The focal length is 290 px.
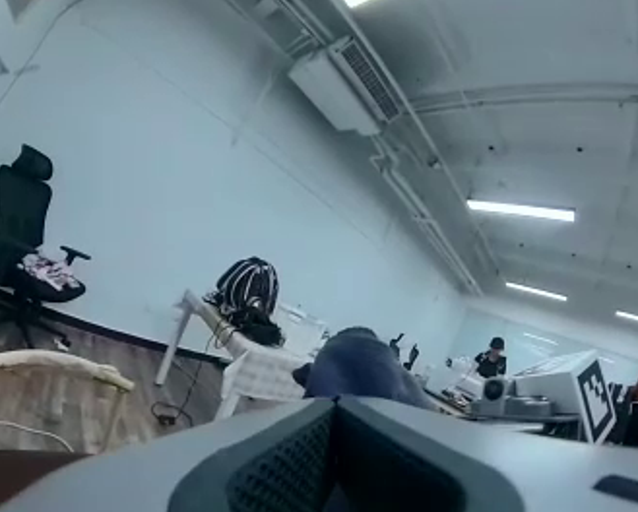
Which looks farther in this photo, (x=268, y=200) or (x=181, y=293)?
(x=268, y=200)

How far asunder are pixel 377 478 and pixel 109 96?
2732mm

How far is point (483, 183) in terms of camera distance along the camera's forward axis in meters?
3.963

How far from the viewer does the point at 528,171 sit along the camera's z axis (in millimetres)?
3262

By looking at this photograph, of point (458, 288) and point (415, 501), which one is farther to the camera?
point (458, 288)

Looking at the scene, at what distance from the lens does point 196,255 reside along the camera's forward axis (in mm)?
2573

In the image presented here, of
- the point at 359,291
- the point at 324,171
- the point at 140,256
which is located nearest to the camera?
the point at 140,256

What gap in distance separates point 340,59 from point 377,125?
0.797 m

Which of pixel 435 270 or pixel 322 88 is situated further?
pixel 435 270

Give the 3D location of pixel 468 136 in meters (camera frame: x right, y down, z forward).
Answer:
(1.881, -1.528, 3.314)

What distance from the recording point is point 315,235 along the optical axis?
11.114ft

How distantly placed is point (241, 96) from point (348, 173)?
5.118 feet

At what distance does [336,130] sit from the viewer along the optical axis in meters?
3.301

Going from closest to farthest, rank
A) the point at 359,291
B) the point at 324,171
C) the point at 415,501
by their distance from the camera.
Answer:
1. the point at 415,501
2. the point at 324,171
3. the point at 359,291

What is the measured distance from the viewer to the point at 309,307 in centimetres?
351.0

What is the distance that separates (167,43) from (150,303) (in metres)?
2.223

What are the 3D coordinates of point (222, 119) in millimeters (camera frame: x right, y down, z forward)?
(-882, -1236, 2464)

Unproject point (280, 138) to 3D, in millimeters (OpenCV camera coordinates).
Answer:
(-401, -1201, 2877)

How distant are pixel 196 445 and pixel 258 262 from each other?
66.42 inches

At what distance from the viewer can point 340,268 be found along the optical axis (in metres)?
3.725

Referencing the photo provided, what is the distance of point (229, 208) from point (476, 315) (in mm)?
5685

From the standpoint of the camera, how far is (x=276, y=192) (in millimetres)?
2974

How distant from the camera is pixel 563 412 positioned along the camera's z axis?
0.476ft
